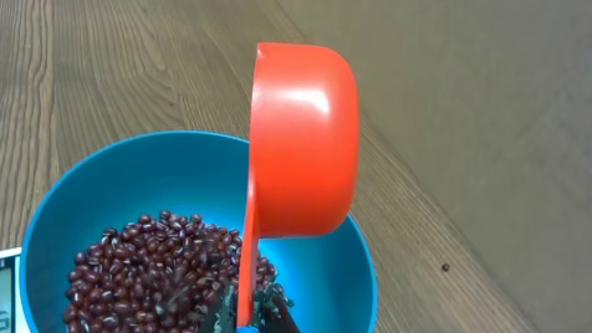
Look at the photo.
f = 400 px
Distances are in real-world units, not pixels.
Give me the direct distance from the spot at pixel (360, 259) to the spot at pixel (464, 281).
Best guess: 21.0 cm.

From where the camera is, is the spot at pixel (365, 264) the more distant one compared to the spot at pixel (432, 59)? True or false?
False

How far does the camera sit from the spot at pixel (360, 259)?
It's about 22.1 cm away.

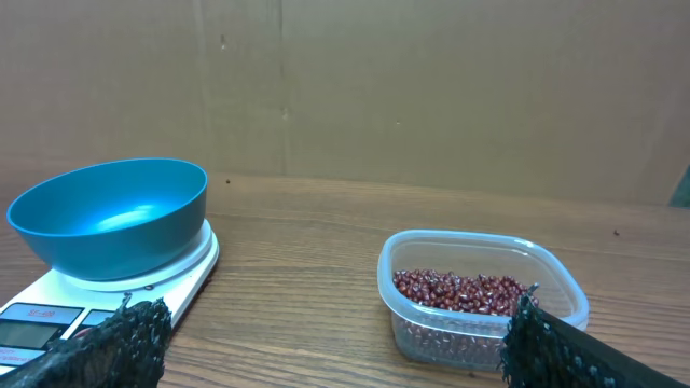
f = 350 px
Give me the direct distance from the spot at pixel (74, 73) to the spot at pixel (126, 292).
Best guess: 49.7 cm.

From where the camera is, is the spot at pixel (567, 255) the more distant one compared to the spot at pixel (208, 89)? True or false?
False

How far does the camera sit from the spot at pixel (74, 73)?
It's about 61.0 cm away.

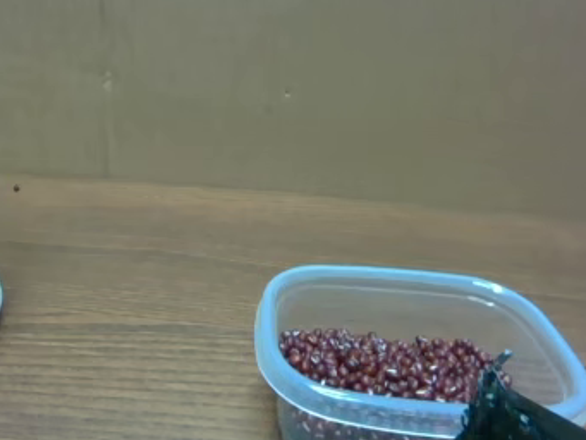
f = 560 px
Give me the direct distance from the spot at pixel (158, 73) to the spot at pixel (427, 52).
Best guess: 26.8 cm.

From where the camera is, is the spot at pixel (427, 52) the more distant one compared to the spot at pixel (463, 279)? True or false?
True

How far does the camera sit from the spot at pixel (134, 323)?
It's about 39.5 cm away.

